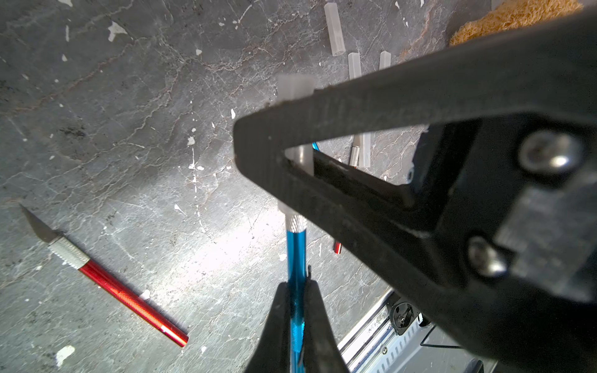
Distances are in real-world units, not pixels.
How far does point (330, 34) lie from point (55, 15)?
18.8 centimetres

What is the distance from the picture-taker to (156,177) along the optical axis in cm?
14.7

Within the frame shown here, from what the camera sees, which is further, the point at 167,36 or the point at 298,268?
the point at 167,36

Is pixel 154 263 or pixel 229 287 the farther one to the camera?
pixel 229 287

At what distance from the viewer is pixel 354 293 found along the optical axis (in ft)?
0.873

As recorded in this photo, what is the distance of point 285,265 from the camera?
21.0 centimetres

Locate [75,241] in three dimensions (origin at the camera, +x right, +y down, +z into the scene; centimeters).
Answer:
(-14.1, 3.7, 13.2)

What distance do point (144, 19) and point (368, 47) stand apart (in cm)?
19.8

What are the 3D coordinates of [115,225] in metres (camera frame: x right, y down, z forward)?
(-0.123, 0.030, 0.140)

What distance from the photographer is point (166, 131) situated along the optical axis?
0.146 metres

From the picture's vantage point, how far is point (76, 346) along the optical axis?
0.457ft

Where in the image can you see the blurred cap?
(295, 89)

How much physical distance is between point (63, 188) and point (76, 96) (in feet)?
0.172

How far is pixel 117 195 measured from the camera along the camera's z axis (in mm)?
138

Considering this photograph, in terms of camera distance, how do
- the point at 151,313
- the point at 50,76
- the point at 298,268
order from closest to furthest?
the point at 298,268 → the point at 50,76 → the point at 151,313

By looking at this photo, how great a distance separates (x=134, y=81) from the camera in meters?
0.134

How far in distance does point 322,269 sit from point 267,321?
0.571 ft

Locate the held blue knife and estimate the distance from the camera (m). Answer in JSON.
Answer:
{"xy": [296, 252], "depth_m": 0.081}

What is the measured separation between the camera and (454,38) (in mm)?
282
